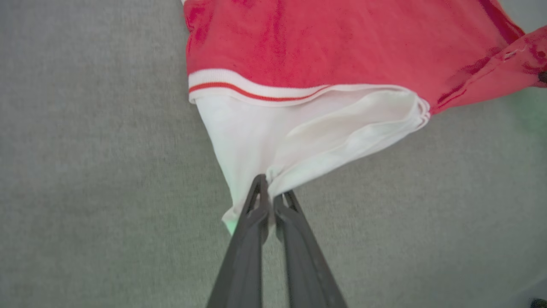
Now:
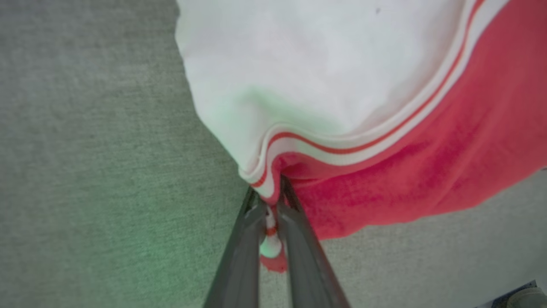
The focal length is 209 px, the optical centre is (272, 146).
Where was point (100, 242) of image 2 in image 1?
[173, 225]
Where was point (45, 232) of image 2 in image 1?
[142, 218]
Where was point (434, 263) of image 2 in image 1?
[387, 254]
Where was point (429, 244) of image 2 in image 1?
[378, 237]
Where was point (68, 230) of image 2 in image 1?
[157, 217]
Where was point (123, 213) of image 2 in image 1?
[189, 206]
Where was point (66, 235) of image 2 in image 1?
[155, 220]
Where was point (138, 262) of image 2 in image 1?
[193, 239]
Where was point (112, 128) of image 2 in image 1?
[190, 159]
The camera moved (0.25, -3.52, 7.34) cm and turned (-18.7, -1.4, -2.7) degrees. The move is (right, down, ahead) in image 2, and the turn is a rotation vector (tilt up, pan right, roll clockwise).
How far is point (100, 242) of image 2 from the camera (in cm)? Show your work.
Same point in image 1: (173, 225)
Lens distortion: too large to triangulate
Depth ≈ 7.9 cm
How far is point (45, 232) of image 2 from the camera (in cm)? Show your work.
Same point in image 1: (142, 218)
Lens distortion: too large to triangulate
Depth ≈ 7.4 cm
